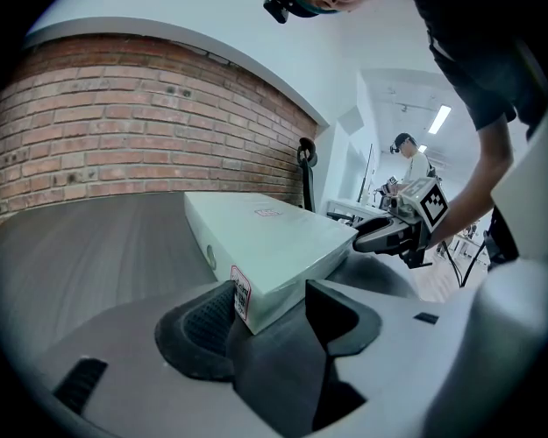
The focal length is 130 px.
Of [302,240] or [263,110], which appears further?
[263,110]

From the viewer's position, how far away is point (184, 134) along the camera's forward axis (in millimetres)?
452

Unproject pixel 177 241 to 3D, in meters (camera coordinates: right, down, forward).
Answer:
(-0.175, 0.041, 0.207)

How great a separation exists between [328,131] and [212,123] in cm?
98.9

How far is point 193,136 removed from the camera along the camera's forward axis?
0.482 m

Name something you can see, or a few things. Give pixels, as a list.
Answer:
- ceiling light (439, 119)

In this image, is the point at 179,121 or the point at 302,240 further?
the point at 179,121

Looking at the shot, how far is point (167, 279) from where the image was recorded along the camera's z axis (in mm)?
131

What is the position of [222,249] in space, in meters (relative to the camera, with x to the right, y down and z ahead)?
(-0.046, 0.027, 0.112)

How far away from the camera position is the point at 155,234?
0.207m

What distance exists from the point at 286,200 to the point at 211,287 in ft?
3.552

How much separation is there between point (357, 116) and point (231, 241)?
4.951ft

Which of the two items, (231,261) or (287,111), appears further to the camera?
(287,111)

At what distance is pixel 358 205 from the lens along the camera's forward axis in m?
1.214

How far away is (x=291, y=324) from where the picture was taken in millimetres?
120

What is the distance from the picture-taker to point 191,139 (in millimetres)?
483

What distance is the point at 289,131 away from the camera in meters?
0.879

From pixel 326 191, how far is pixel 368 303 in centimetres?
124.3
